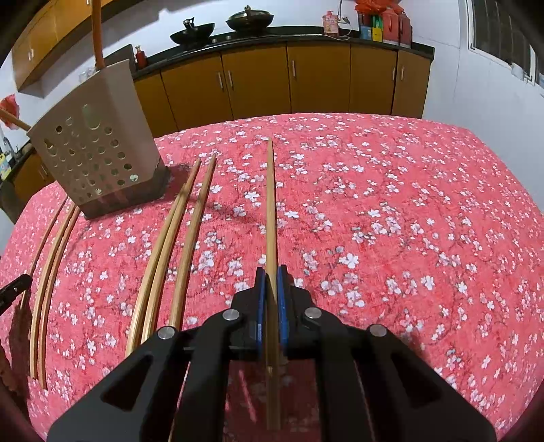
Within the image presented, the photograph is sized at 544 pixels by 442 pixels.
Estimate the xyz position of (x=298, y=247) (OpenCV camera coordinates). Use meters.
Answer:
(0.018, 0.018, 0.144)

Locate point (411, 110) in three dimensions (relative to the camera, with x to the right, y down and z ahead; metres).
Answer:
(1.132, -0.894, 1.248)

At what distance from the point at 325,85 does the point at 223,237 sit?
53.39 inches

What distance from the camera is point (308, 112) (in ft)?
4.12

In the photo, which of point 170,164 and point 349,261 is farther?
point 170,164

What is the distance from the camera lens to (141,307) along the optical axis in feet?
0.38

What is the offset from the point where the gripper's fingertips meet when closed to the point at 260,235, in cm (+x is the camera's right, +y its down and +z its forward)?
(-0.9, -2.6, 2.5)

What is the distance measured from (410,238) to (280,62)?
49.81 inches

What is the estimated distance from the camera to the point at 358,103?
1.22 meters

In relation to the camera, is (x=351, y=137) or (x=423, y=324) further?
(x=351, y=137)

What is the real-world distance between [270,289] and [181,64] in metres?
1.32

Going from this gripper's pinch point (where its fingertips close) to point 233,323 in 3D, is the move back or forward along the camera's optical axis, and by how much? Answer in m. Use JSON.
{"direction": "back", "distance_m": 0.060}

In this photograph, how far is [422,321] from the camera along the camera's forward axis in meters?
0.10

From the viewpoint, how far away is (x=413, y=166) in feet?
0.65

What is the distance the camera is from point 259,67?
38.96 inches

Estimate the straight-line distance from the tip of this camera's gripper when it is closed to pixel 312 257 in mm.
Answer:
30

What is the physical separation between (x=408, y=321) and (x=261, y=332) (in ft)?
0.32

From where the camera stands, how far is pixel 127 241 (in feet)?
0.53

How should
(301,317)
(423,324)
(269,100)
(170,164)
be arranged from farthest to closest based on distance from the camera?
(269,100)
(170,164)
(423,324)
(301,317)

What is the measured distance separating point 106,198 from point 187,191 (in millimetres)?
102

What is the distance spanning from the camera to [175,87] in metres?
0.98

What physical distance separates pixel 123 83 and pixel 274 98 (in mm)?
1231

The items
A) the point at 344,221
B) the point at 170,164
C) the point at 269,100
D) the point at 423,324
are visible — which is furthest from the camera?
the point at 269,100

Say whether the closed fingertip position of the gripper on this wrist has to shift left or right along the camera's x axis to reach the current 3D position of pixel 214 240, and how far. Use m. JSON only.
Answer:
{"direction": "left", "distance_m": 0.045}

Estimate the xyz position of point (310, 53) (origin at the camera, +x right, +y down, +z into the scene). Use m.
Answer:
(0.234, -0.996, 0.941)

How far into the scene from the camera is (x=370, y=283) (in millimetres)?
120

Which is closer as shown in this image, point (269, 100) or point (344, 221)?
point (344, 221)
